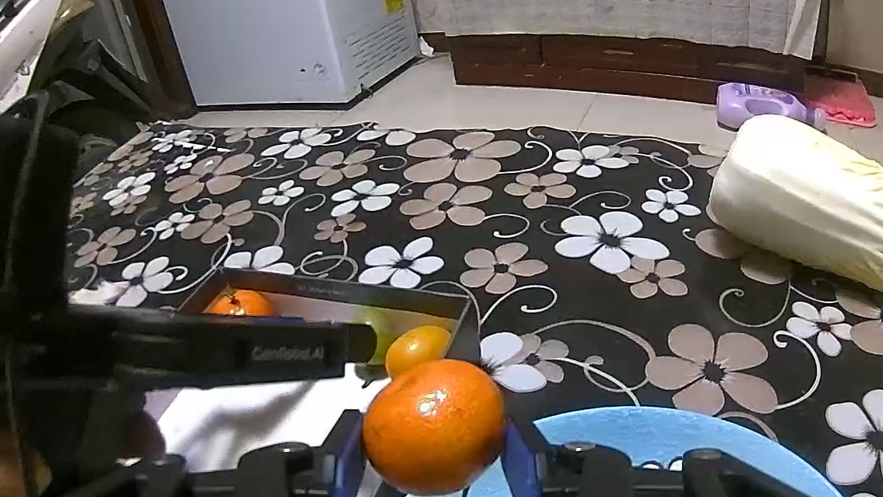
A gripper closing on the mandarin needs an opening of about 35 mm.
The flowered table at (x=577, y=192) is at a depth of 438 mm.
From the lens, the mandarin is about 127 mm away.
